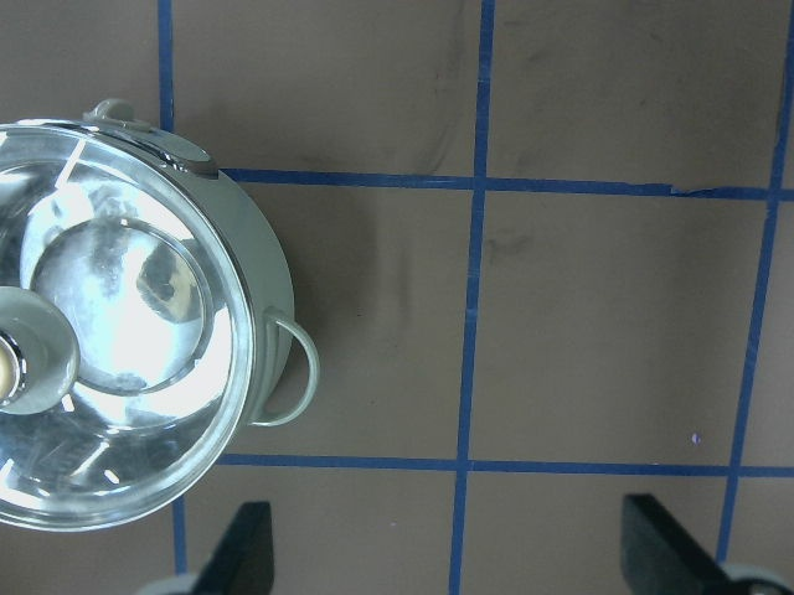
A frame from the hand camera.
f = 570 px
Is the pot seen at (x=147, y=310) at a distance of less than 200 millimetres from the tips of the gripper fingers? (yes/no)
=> No
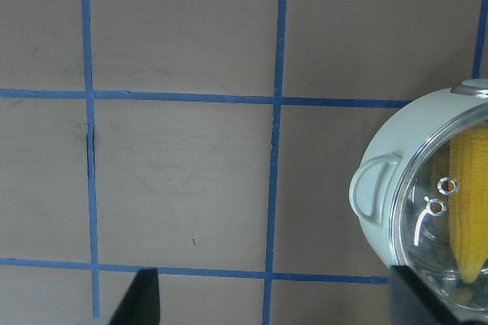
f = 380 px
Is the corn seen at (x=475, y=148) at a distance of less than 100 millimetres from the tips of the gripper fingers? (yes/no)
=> No
